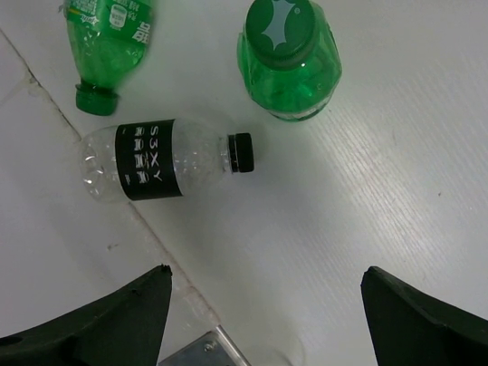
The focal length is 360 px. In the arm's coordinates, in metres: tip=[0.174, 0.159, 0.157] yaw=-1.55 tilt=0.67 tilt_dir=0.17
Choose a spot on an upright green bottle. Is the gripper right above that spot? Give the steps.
Upright green bottle: at (288, 55)
Spot straight below the gripper: (290, 208)
Offset right in the picture ≈ 0.007 m
Offset up in the picture ≈ 0.089 m
Picture right, in the arm's axes = (cos(yaw), sin(yaw)) = (cos(-1.55), sin(-1.55)) = (0.021, -1.000)
Picture up, in the arm's axes = (-sin(yaw), cos(yaw)) = (1.000, 0.021)
Move = offset right × picture right + offset up × picture up = 0.007 × (0.021, -1.000) + 0.089 × (1.000, 0.021) = (0.089, -0.005) m
Target = tip + move = (0.174, 0.159) + (0.089, -0.005) = (0.263, 0.154) m
Length of the move = √(0.089² + (-0.005)²) = 0.089 m
Lined up (within 0.02 m)? 0.089 ≥ 0.02, so no
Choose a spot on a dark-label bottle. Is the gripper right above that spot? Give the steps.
Dark-label bottle: at (162, 161)
Spot straight below the gripper: (290, 208)
Offset right in the picture ≈ -0.091 m
Offset up in the picture ≈ 0.043 m
Picture right, in the arm's axes = (cos(yaw), sin(yaw)) = (cos(-1.55), sin(-1.55)) = (0.021, -1.000)
Picture up, in the arm's axes = (-sin(yaw), cos(yaw)) = (1.000, 0.021)
Move = offset right × picture right + offset up × picture up = -0.091 × (0.021, -1.000) + 0.043 × (1.000, 0.021) = (0.041, 0.092) m
Target = tip + move = (0.174, 0.159) + (0.041, 0.092) = (0.215, 0.251) m
Length of the move = √(0.041² + 0.092²) = 0.101 m
Lined up (within 0.02 m)? 0.101 ≥ 0.02, so no
